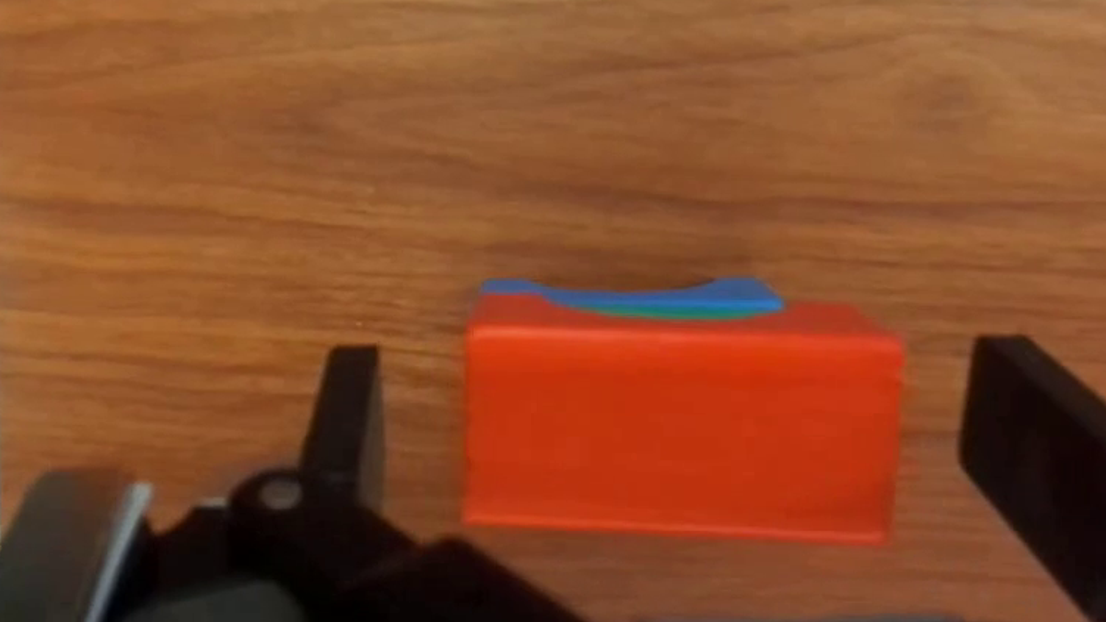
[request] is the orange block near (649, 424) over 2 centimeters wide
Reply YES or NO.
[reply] YES
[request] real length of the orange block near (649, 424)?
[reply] Best guess, 6.7 centimeters.
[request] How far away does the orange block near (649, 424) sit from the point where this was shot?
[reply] That's 17.1 centimeters.
